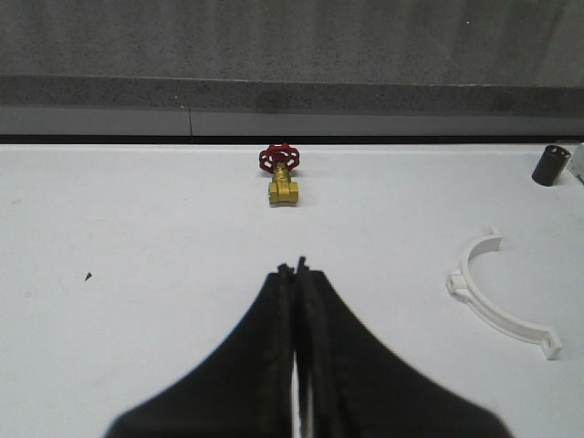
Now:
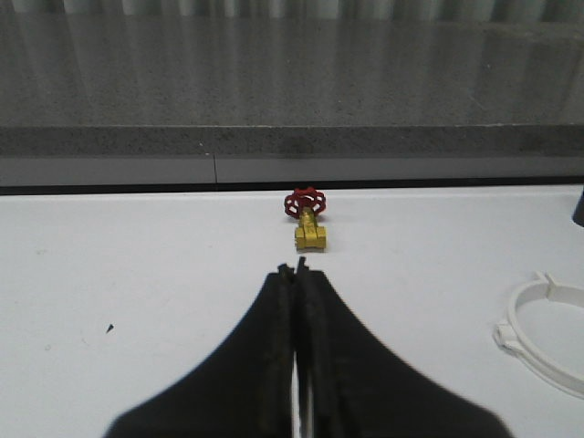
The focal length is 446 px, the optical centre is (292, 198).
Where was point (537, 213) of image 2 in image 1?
[500, 172]
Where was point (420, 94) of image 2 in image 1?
[397, 50]
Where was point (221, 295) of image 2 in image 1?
[196, 246]
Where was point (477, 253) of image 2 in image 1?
[440, 209]
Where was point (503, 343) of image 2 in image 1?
[454, 291]
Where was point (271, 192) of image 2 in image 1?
[246, 146]
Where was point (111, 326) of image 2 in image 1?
[90, 274]
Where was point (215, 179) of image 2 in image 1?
[191, 132]
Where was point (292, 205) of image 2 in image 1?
[267, 160]
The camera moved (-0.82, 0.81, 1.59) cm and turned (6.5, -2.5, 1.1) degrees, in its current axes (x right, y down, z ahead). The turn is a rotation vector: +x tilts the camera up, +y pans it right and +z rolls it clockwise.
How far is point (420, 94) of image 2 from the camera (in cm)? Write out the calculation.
In image 1: (397, 50)
Lens distortion: small
With the camera's turn undone = (397, 50) rotated by (-6.5, 2.5, -1.1) degrees = (412, 101)
Shift in x = 412 - 420 = -8 px, too small to triangulate
Depth by eye ≈ 68.0 cm
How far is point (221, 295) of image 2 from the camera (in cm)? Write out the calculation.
In image 1: (196, 246)
Lens distortion: small
With the camera's turn undone = (196, 246) rotated by (-6.5, 2.5, -1.1) degrees = (216, 299)
Shift in x = 216 - 221 = -5 px, too small to triangulate
Depth by eye ≈ 44.9 cm
